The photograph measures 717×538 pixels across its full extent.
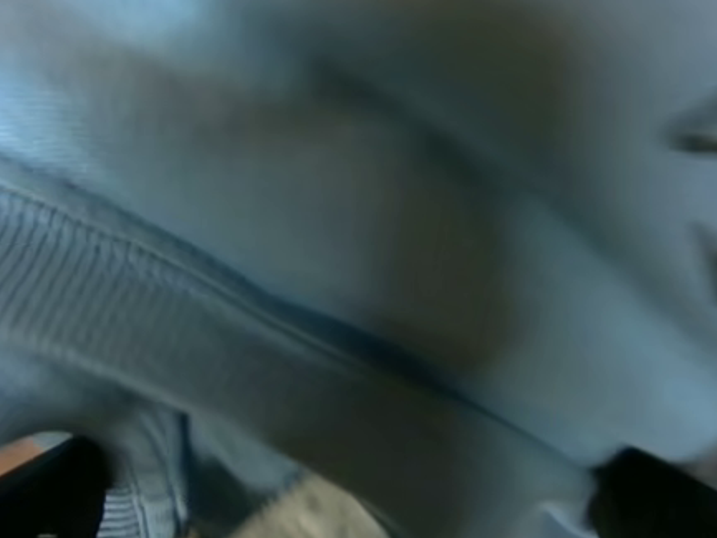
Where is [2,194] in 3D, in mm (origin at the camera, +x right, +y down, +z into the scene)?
(-62, -13, 91)

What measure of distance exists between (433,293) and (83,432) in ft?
0.229

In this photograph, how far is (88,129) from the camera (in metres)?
0.092

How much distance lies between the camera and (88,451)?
0.296 ft

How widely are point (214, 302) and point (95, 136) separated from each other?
0.116 feet

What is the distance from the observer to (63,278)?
0.302 feet

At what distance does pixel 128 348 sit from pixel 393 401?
50 millimetres

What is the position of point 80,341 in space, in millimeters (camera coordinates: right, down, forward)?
(-49, 13, 93)

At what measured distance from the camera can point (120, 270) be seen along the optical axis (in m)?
0.093

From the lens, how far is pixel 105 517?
100 millimetres

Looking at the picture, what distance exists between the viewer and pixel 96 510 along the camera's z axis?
0.092 metres

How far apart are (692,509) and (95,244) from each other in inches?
3.88

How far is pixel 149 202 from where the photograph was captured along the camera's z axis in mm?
94

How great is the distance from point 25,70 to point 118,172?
0.93 inches

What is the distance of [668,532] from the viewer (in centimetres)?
7.4

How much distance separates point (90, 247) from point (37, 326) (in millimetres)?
17

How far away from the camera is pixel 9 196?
3.58 inches

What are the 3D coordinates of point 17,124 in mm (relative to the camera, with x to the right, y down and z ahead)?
(-59, -25, 91)
